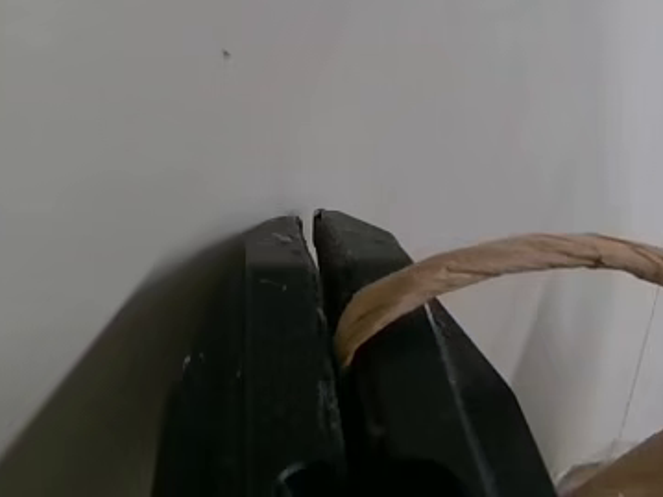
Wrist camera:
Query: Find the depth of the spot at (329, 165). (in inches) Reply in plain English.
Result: The spot at (329, 165) sits about 4.4 inches away.
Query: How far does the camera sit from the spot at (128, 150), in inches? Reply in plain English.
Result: I'd say 3.2 inches.
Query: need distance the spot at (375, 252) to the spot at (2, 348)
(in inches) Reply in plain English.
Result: It comes to 1.6 inches.
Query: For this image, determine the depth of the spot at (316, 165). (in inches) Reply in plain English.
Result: 4.3 inches from the camera.
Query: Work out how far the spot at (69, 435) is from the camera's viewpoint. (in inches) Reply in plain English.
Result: Approximately 3.0 inches.
